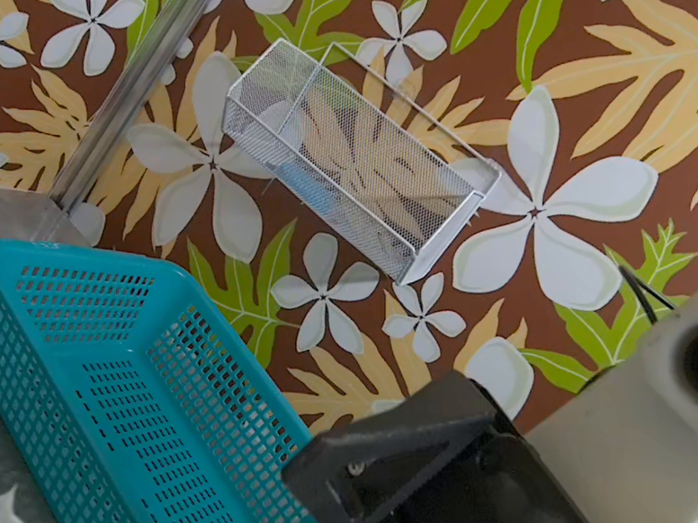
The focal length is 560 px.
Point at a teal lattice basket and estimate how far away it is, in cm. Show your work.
Pixel: (155, 427)
Edge pixels: (32, 472), (251, 354)
Apparent size = √((251 − 32)² + (472 − 354)²) = 249 px
Actual size ≈ 24.5 cm
Depth = focal length × actual size ÷ apparent size = 560 × 24.5 ÷ 249 = 55.1 cm
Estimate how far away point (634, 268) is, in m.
0.597
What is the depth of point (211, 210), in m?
0.780
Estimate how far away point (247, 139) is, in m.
0.603
